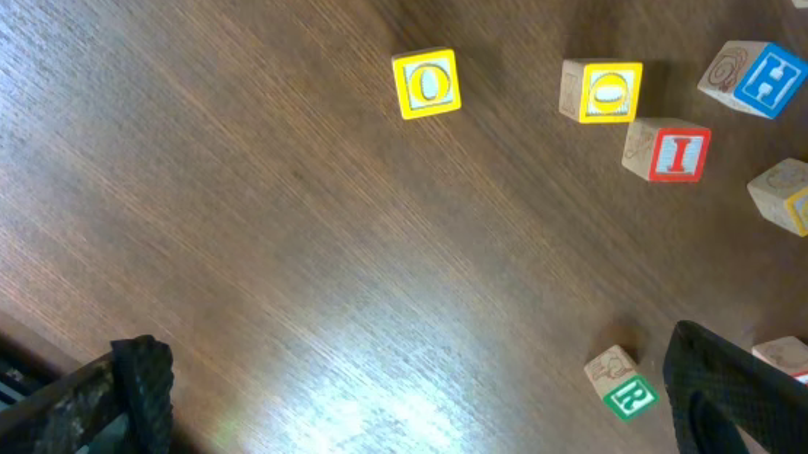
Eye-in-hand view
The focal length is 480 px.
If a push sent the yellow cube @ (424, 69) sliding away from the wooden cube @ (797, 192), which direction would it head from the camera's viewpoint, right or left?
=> Left
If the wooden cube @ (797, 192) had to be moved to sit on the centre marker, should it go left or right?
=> Left
